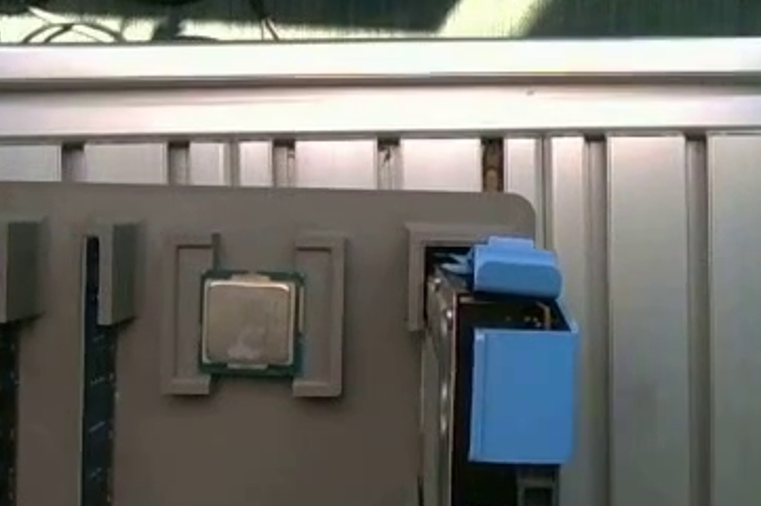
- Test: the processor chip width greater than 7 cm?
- no
